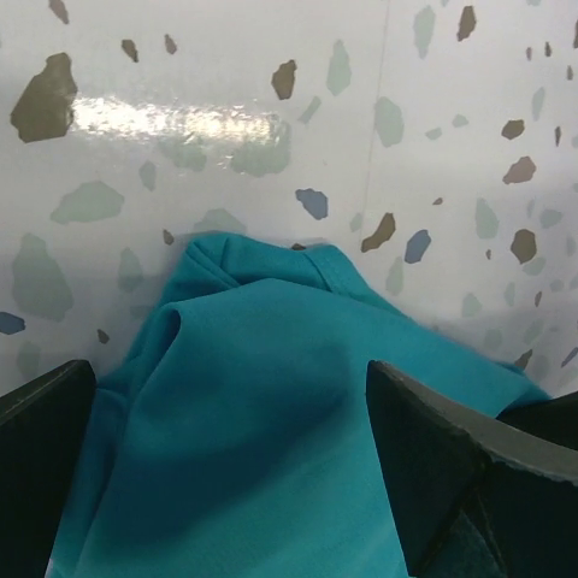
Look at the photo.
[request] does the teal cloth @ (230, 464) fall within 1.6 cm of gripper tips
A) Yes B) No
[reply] B
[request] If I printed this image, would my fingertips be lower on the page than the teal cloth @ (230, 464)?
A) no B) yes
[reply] A
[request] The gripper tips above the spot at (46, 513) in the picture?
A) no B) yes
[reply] B
